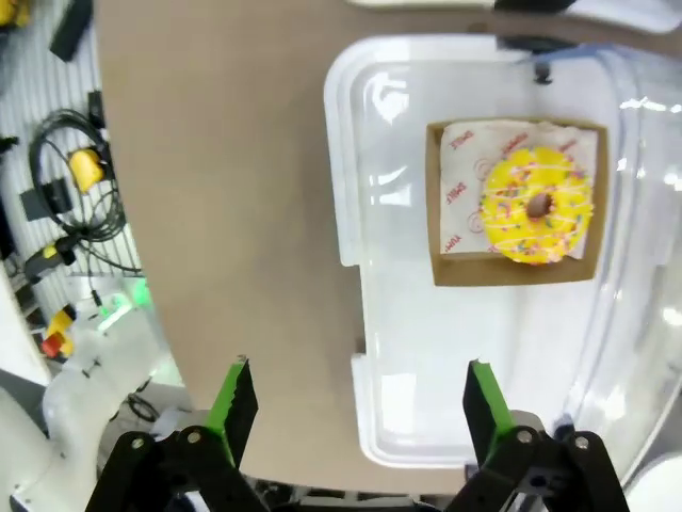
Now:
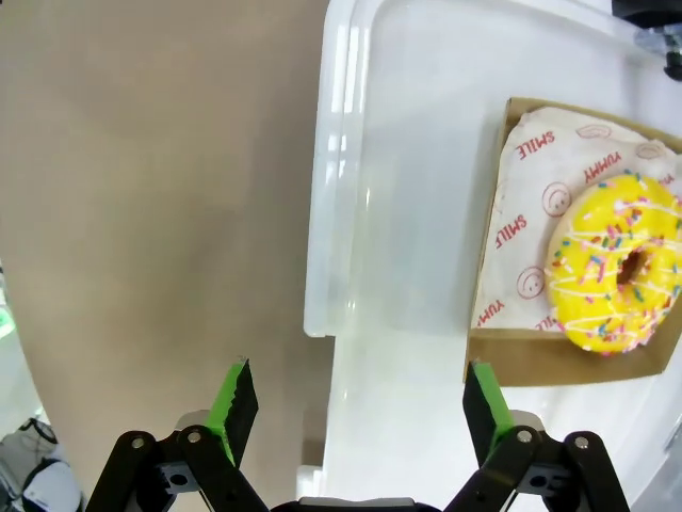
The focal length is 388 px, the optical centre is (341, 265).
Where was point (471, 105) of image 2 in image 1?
[416, 125]
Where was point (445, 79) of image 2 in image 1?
[399, 113]
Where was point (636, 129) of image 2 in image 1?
[524, 120]
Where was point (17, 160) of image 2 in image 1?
[144, 190]
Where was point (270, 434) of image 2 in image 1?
[334, 340]
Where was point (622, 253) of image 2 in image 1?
[522, 198]
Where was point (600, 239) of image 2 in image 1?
[502, 192]
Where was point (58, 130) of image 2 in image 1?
[173, 169]
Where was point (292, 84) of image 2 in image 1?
[315, 129]
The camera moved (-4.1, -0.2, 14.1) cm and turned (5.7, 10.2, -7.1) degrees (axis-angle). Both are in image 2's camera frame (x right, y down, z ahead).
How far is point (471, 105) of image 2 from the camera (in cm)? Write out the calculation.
Match in image 1: (416, 125)
Lens distortion: too large to triangulate
Depth by eye ≈ 15.9 cm
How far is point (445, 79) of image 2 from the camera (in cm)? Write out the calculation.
Match in image 1: (399, 113)
Lens distortion: too large to triangulate
Depth by eye ≈ 15.5 cm
